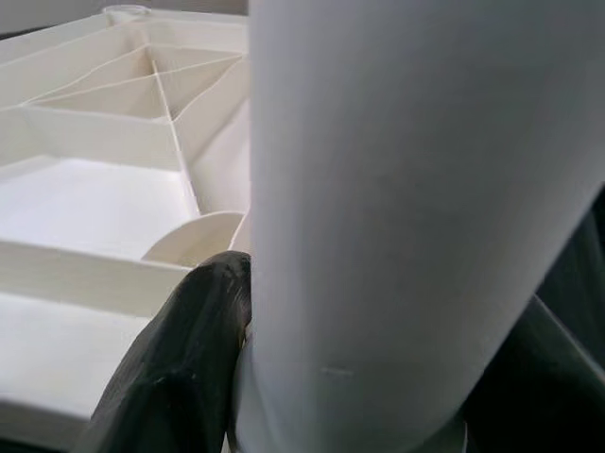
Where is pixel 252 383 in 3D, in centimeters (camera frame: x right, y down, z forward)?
(-0.9, 2.8, 6.6)

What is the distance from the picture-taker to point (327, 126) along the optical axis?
4.8 centimetres

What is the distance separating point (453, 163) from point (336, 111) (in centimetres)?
1.6

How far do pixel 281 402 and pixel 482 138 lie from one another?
1.91 inches

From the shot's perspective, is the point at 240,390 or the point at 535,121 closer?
the point at 535,121

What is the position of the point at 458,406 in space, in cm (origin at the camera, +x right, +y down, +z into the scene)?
(2.5, 3.0, 6.1)

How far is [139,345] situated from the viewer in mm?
61

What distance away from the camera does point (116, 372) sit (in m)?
0.060

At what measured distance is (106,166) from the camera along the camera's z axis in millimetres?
215

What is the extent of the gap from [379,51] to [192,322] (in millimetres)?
48

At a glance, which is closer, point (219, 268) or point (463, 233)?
point (463, 233)

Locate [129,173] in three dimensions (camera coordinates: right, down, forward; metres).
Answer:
(-0.095, -0.026, 0.210)

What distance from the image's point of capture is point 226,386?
0.064 m

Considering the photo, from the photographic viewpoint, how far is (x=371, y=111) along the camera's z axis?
4.5 cm

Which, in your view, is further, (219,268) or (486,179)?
(219,268)

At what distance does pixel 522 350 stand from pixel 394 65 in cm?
4.6

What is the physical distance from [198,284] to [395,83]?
4.8 centimetres

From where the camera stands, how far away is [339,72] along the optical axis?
1.76 inches

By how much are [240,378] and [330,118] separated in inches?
1.85

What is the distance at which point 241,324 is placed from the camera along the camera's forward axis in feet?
0.237

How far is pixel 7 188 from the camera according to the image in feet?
0.644
